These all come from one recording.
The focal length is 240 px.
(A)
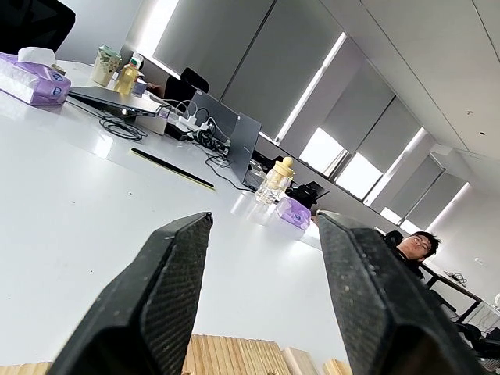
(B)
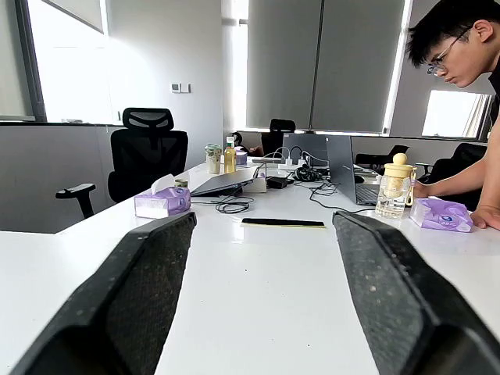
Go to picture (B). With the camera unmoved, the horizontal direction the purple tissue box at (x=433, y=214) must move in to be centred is left.
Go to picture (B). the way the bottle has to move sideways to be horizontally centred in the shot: left.
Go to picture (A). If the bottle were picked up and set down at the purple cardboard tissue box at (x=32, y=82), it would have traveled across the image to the left.
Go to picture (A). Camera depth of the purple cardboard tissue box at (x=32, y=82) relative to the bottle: closer.
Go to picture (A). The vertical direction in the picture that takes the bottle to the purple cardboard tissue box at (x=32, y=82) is up.
